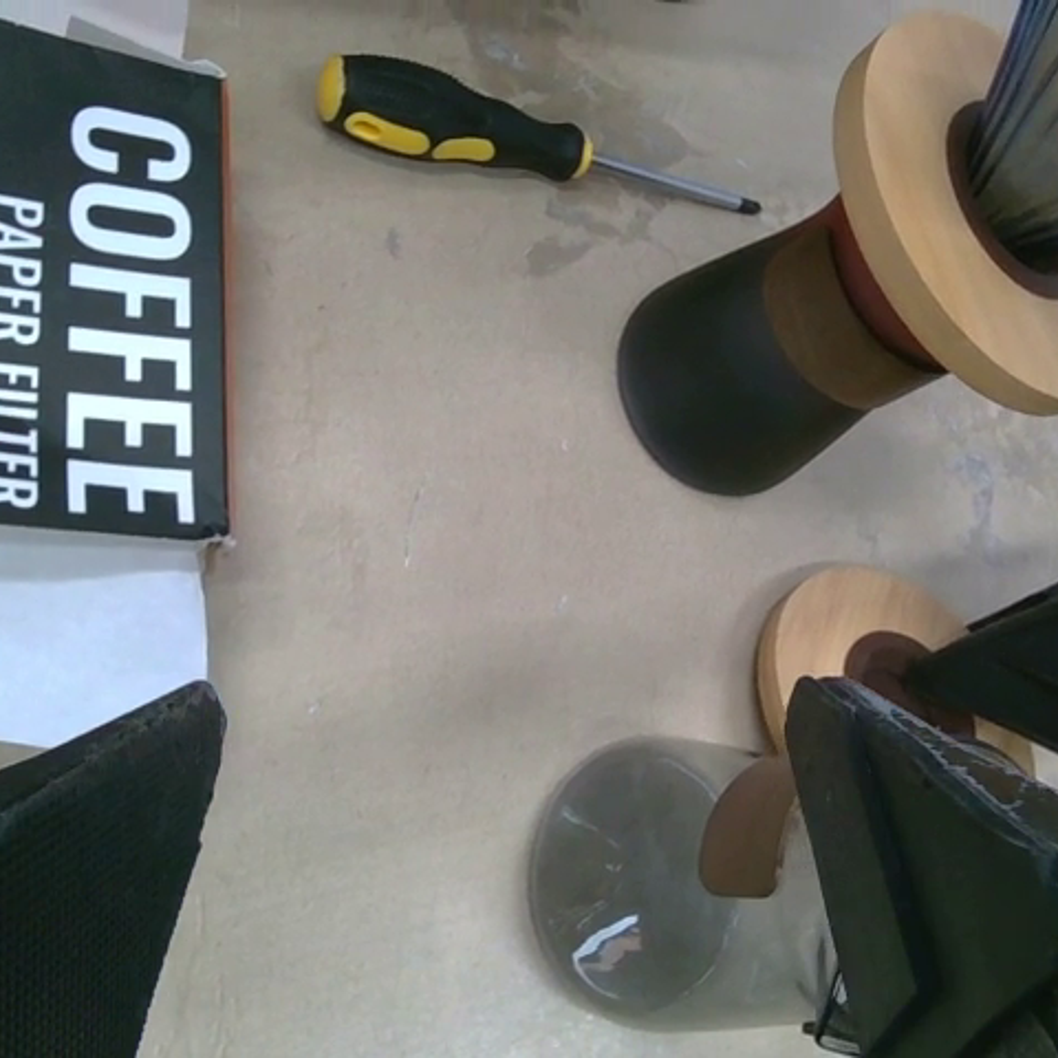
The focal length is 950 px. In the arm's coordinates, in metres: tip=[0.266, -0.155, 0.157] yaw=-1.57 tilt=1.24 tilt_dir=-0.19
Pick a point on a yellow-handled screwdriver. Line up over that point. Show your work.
Yellow-handled screwdriver: at (397, 104)
Spot straight below the gripper: (296, 776)
Error right in the picture: about 0.004 m
Error up in the picture: about 0.213 m
Picture right, in the arm's axes = (cos(yaw), sin(yaw)) = (cos(-1.57), sin(-1.57)) = (0.001, -1.000)
Picture up, in the arm's axes = (-sin(yaw), cos(yaw)) = (1.000, 0.001)
Move = error right * picture right + error up * picture up = 0.004 * (0.001, -1.000) + 0.213 * (1.000, 0.001) = (0.213, -0.004) m
Target = tip + move = (0.266, -0.155) + (0.213, -0.004) = (0.479, -0.159) m
Distance to move = sqrt(0.213^2 + (-0.004)^2) = 0.213 m
Lined up before moving (within 0.02 m)? 0.213 >= 0.02, so no
